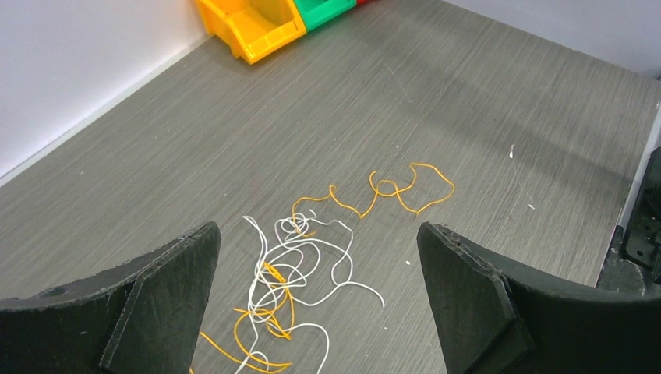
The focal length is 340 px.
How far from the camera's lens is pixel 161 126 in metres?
0.518

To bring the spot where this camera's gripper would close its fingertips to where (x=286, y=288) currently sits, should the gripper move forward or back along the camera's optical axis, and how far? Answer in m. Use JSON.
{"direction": "forward", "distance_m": 0.240}

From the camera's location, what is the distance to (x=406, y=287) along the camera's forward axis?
390 millimetres

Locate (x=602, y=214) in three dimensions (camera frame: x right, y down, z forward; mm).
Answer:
(354, 35, 434)

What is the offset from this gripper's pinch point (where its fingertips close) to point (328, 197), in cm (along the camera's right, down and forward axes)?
(0.1, -0.5, 30.2)

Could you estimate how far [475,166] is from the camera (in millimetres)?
473

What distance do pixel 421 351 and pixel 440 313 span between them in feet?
0.888

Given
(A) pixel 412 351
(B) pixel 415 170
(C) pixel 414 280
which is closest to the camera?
(A) pixel 412 351

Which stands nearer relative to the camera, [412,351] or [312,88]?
[412,351]

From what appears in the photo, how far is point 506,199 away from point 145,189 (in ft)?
1.608

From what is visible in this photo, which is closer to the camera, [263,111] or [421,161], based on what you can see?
[421,161]

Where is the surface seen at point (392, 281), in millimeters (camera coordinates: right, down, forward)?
(73, 110, 393)

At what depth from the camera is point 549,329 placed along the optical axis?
6.5cm

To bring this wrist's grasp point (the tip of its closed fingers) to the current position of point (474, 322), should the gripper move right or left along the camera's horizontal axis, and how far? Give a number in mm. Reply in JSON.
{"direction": "right", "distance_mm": 45}

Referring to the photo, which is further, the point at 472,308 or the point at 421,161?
the point at 421,161

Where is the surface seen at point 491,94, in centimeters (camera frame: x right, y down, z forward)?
(26.1, -15.1, 54.3)

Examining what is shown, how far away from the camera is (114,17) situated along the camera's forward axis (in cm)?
50.9

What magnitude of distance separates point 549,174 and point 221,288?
0.459m

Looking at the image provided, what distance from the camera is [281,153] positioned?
0.489 meters

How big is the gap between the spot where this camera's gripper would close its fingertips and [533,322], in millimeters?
92

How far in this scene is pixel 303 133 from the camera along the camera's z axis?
0.507 meters

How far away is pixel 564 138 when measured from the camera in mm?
497

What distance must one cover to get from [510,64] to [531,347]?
0.627 metres

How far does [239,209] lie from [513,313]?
40.1 cm

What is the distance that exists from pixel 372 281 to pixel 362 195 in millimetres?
116

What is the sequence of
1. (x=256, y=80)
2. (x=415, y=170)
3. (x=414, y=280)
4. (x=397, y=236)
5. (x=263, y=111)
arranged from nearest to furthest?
(x=414, y=280) → (x=397, y=236) → (x=415, y=170) → (x=263, y=111) → (x=256, y=80)

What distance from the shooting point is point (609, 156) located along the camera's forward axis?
1.573ft
